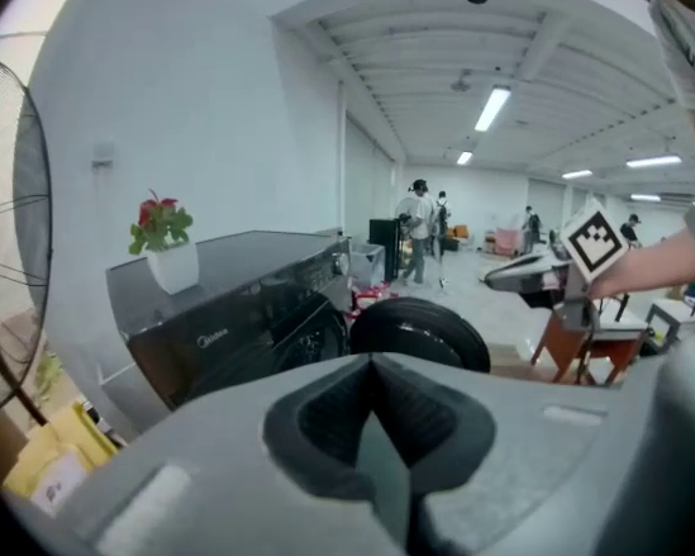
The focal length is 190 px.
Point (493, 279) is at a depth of 231 millimetres.
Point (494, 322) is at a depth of 1835 millimetres.
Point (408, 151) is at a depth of 4185 millimetres.
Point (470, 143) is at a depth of 2963 millimetres.
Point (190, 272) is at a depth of 260 millimetres.
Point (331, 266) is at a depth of 518 millimetres.
